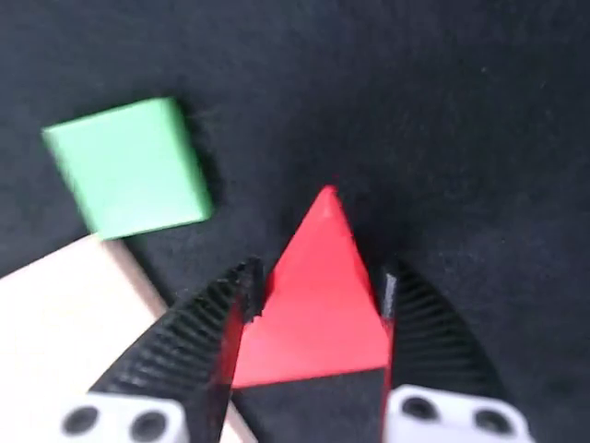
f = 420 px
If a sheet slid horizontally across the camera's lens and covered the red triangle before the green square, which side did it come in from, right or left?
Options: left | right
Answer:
right
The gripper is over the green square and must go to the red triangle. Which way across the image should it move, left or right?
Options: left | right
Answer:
right
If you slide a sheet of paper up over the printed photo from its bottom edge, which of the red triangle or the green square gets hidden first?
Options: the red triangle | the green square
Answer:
the red triangle
